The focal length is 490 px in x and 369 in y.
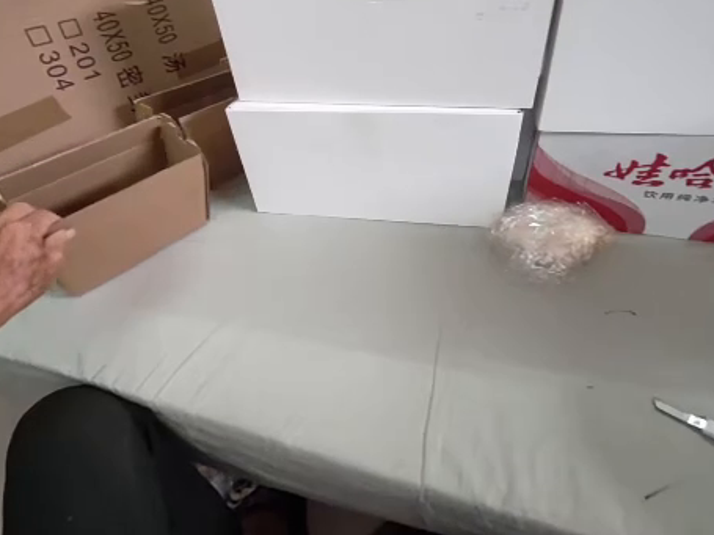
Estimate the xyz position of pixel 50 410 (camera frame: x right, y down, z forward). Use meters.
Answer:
(-0.297, 0.176, 0.519)

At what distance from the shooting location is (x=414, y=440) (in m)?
0.48

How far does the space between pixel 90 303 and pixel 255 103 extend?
37.0cm

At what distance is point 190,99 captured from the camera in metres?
0.79

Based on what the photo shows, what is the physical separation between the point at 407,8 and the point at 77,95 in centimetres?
48.8

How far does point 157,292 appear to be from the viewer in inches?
23.97

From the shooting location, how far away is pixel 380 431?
48.9 centimetres

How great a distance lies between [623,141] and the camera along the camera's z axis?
521mm

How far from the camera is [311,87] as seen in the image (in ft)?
1.72

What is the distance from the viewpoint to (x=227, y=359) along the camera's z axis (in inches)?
21.56

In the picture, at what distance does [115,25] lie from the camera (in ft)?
2.00

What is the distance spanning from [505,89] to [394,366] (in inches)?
15.31

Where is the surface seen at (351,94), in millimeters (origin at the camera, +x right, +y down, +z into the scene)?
(-5, -261, 525)

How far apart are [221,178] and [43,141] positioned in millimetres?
270

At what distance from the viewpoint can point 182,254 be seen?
0.66m

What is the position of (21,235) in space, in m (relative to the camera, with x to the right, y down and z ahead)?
(-0.287, -0.036, 0.413)

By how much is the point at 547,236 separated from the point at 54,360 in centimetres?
56.6

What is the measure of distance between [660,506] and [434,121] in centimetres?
46.9
